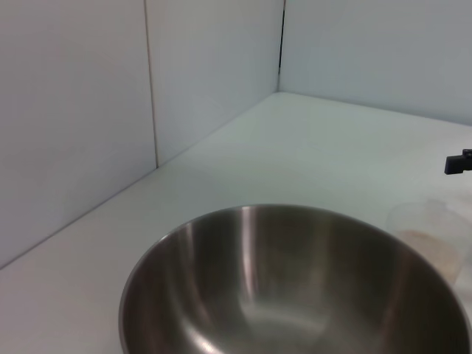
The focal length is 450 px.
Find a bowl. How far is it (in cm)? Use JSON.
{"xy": [295, 288], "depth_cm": 39.7}
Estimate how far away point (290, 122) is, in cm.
77.5
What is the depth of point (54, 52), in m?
0.422
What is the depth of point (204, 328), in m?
0.366
